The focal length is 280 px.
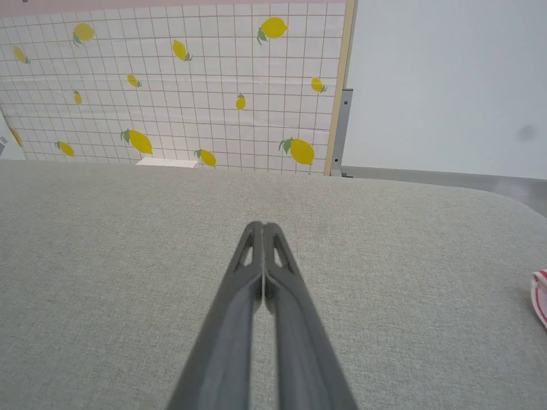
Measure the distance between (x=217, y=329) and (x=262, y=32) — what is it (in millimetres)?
874

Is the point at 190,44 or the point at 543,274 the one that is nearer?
the point at 543,274

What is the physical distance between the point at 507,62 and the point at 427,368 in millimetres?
1054

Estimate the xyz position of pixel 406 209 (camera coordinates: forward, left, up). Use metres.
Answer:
(0.388, -0.177, -0.006)

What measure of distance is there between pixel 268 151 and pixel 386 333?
0.793 m

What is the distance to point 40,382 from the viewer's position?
0.188m

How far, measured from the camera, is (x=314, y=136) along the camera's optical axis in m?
0.916

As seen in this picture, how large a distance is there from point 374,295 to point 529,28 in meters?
1.043

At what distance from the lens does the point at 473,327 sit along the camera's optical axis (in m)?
0.239

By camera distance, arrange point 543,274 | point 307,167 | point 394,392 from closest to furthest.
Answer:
point 394,392
point 543,274
point 307,167

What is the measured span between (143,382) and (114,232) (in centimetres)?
17.9

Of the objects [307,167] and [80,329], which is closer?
[80,329]

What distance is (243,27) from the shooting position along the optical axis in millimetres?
771

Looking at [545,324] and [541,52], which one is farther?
[541,52]

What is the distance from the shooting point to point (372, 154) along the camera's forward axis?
109.4 cm

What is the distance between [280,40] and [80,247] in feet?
2.423

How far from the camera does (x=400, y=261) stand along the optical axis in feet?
0.980

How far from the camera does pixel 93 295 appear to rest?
9.67 inches

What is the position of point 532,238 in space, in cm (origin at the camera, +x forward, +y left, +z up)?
(35.1, -31.1, -4.0)

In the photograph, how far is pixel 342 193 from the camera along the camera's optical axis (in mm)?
413

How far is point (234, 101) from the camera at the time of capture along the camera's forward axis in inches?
34.82

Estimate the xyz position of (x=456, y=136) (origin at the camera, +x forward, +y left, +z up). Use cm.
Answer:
(101.9, -63.8, 24.0)

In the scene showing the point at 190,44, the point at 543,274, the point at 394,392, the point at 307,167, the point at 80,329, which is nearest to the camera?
the point at 394,392
